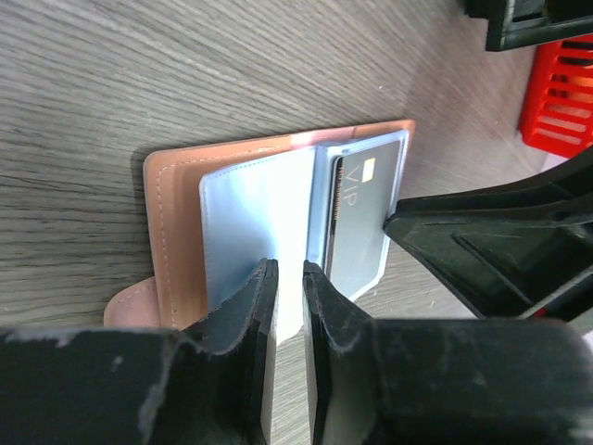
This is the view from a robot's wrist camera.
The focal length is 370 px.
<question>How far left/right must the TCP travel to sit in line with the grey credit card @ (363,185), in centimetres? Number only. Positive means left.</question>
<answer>-3.6</answer>
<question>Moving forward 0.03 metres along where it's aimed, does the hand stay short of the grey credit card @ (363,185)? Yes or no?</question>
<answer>Yes.</answer>
